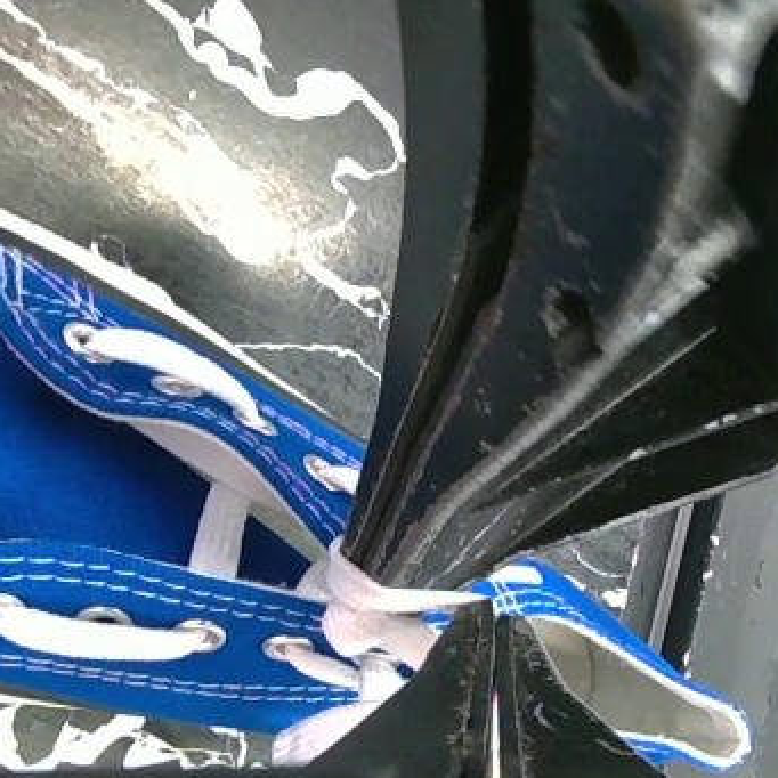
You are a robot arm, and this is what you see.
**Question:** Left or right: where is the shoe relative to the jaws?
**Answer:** left

